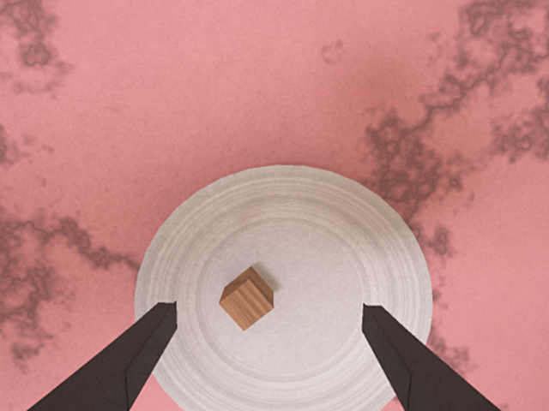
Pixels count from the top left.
19in: is pixel (315, 45) farther than that from the camera?

nope

So how far is the plate at (311, 280) from the cube at (247, 299)? Round it.

The Euclidean distance from the plate at (311, 280) to the cube at (247, 299) measures 2in.

Tell me the distance from the viewpoint to the plate at (311, 280). Round it.

In this image, the depth of the plate at (311, 280) is roughly 9in.

From this vantage point, how far off is the cube at (247, 299)? Round it.

The image puts the cube at (247, 299) at a depth of 8in.

what depth is pixel (120, 86) at
Round it.

Pixel (120, 86) has a depth from the camera of 9in.

Can you tell how far pixel (31, 162) is from the camera? Round it.

The image puts pixel (31, 162) at a depth of 9in.

Could you estimate how far pixel (265, 231) is from the camera? Round it.

In this image, the depth of pixel (265, 231) is roughly 9in.

